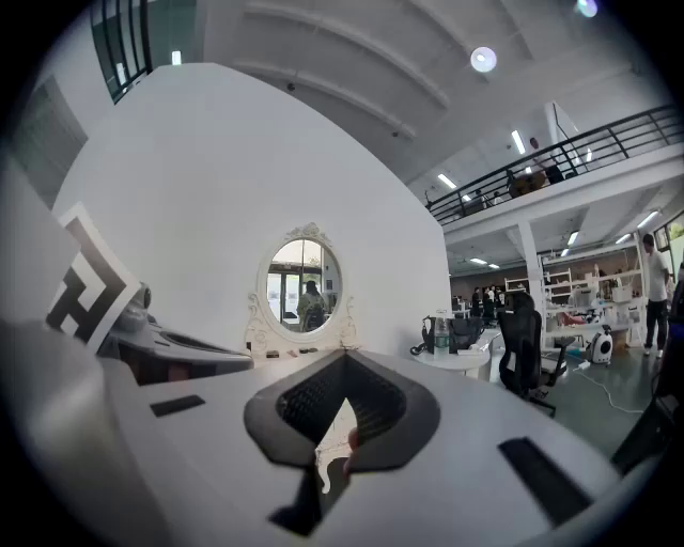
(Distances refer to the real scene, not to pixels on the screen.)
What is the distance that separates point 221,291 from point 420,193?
5.970 m

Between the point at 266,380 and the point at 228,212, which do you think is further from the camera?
the point at 228,212

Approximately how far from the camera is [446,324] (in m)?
0.856

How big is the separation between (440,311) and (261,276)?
1.054m

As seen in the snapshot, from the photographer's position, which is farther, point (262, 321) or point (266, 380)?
point (262, 321)

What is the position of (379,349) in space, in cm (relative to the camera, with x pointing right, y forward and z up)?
(25.0, 109.4, -56.6)

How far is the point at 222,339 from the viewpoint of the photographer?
25.40 inches

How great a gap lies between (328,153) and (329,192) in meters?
0.411

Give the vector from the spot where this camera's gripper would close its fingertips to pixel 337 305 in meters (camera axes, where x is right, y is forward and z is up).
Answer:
(-0.045, 0.894, -0.155)

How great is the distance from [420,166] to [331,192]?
4.422 m

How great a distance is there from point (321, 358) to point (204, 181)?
113.0 cm

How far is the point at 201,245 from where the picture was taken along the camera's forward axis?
0.653 meters

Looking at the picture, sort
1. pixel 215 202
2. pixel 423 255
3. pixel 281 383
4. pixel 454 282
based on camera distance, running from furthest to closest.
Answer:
pixel 454 282
pixel 423 255
pixel 215 202
pixel 281 383

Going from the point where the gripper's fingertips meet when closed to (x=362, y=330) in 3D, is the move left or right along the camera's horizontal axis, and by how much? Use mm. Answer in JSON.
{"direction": "right", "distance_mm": 124}

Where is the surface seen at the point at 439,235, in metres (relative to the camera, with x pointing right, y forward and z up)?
(1.145, 1.782, 0.441)

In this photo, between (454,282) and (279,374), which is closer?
(279,374)

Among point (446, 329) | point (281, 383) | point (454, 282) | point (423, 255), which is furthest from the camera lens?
point (454, 282)

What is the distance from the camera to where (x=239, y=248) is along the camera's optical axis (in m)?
0.754

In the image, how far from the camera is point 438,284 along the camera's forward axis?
1.609 meters

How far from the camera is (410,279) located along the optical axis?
1.376 meters

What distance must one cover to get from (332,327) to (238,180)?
105.3cm

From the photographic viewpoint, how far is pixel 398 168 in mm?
4196

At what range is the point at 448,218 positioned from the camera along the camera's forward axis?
3492 mm

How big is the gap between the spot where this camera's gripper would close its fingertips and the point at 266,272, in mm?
816

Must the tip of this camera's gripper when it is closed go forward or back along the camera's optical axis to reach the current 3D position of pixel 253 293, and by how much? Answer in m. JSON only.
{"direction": "forward", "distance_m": 0.656}

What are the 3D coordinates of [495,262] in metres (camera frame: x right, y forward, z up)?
(5.311, 4.526, 0.340)

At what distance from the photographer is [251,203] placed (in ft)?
2.652
